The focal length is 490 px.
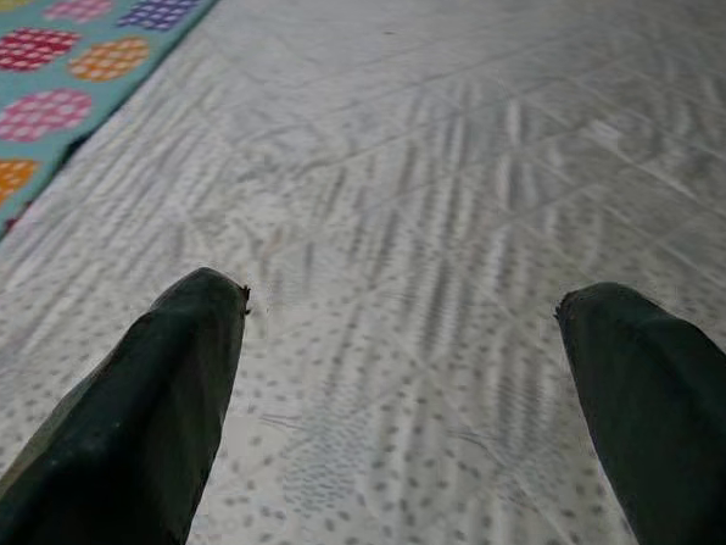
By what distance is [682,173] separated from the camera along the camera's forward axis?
568 millimetres

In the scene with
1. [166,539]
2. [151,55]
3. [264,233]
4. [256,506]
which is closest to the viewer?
[166,539]

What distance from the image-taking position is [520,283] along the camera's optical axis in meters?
0.469

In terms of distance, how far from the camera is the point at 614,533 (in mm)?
331

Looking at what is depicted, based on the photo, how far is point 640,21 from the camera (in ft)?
2.649

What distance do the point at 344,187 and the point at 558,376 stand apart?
0.303 meters

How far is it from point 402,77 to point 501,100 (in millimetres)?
145

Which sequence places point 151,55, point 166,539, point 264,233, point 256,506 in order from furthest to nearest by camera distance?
point 151,55 → point 264,233 → point 256,506 → point 166,539

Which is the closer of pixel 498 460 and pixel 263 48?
pixel 498 460

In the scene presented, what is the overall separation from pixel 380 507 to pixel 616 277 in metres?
0.308

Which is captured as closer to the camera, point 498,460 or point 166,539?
point 166,539

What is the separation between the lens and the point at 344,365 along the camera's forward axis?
417 millimetres

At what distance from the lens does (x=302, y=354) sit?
0.425m

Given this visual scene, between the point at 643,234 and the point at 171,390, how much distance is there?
0.544 meters

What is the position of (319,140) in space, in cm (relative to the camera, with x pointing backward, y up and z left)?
(-62.3, 16.5, 5.5)

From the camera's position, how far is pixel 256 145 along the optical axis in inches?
24.45

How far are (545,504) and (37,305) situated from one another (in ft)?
1.562

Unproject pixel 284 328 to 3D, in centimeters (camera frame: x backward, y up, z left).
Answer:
(-44.3, -5.1, 7.1)

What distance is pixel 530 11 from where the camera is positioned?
840 mm

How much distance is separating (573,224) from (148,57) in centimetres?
67.8

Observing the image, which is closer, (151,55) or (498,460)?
(498,460)

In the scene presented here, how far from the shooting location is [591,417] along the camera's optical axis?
9.4 cm

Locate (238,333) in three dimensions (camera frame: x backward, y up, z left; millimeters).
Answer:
(-97, -12, 25)
